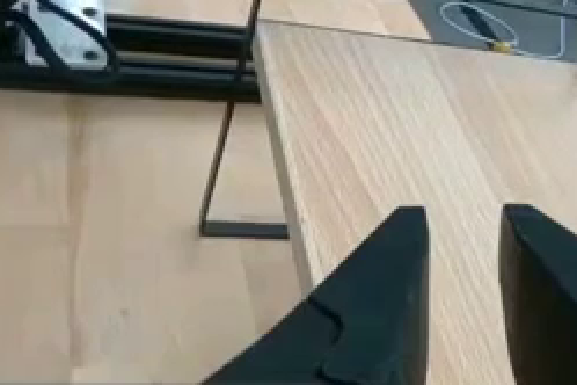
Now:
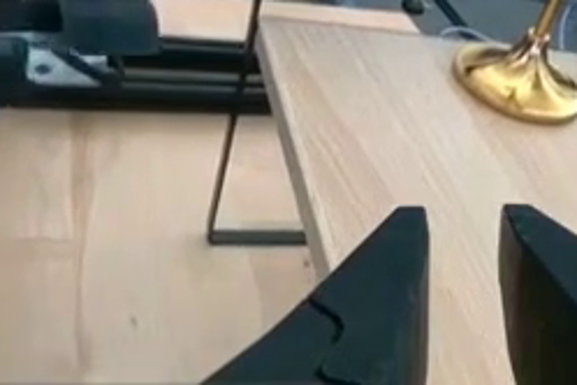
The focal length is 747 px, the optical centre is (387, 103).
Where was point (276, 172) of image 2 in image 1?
[269, 168]
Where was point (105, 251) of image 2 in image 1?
[98, 240]
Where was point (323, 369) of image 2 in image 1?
on the gripper
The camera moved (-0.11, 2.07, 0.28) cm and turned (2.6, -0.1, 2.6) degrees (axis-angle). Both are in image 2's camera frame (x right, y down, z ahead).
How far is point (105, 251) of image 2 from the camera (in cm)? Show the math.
Match in image 1: (98, 240)
Lens distortion: small
With the camera's turn undone = (98, 240) rotated by (-2.6, 0.1, -2.6) degrees = (104, 288)
Parallax in y = 288 − 251 = 37 px
Pixels from centre = 288 − 103 = 185 px
Depth = (focal length × move down − pixels from centre × move ahead) ÷ parallax = (747 × 2.07 − 185 × 0.28) ÷ 37 = (1546.29 − 51.8) ÷ 37 = 1494.49 ÷ 37 = 40.4 cm
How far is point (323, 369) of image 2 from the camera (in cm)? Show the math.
Match in image 1: it moves with the camera, so can't triangulate
Estimated depth ≈ 6.0 cm
